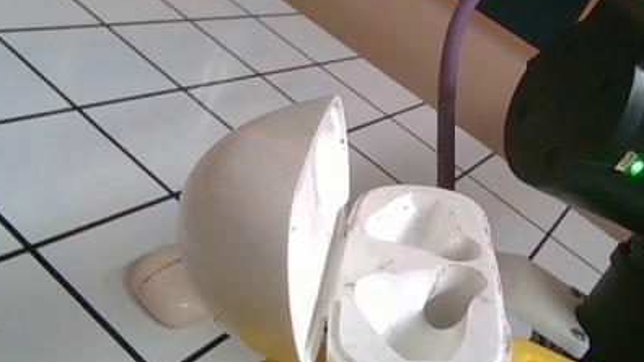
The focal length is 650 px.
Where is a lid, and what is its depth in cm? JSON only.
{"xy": [268, 194], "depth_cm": 7.2}
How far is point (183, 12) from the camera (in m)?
0.652
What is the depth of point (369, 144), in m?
0.603
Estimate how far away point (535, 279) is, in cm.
26.7
